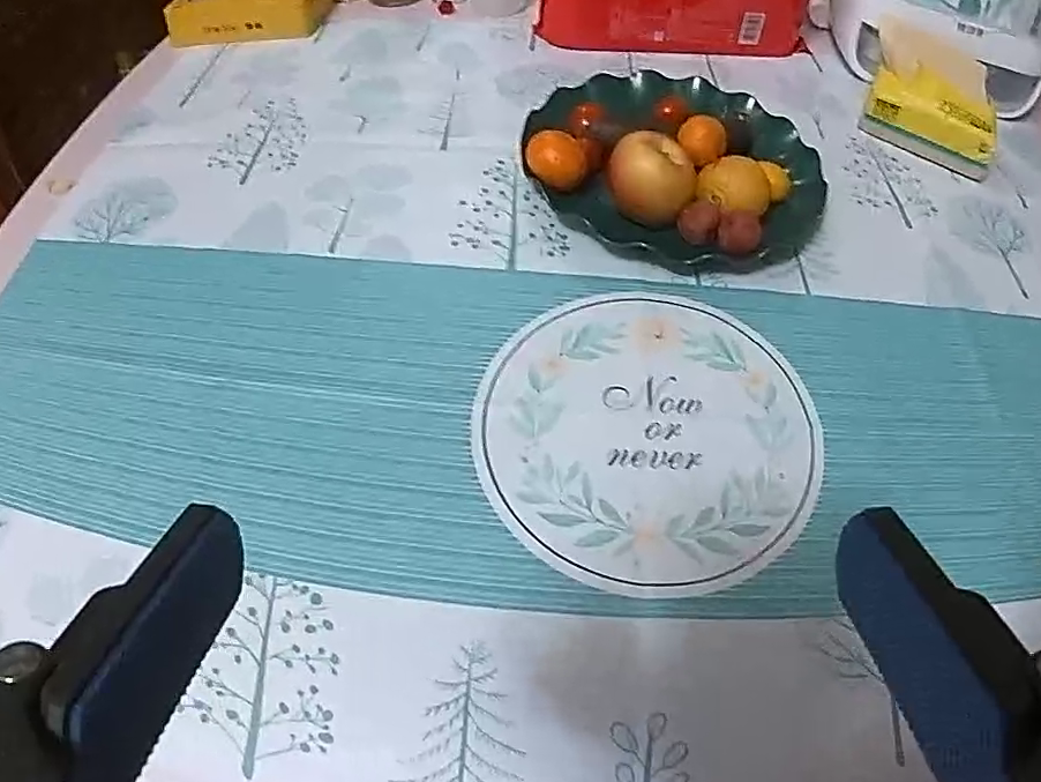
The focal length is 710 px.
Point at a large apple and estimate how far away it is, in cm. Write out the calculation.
Location: (652, 177)
Endpoints: (614, 149), (685, 206)
Apparent size = √((685 − 614)² + (206 − 149)²) = 91 px
Real size ≈ 6.2 cm
Distance from the camera = focal length × real size ÷ apparent size = 710 × 6.2 ÷ 91 = 48.4 cm
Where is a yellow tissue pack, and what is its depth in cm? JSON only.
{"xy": [929, 113], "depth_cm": 56.2}
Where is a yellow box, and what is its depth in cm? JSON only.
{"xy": [248, 9], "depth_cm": 68.2}
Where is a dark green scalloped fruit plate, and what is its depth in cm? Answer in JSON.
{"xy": [802, 211], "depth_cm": 50.0}
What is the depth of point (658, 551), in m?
0.345
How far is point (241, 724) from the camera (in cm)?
27.4
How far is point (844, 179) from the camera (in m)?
0.561
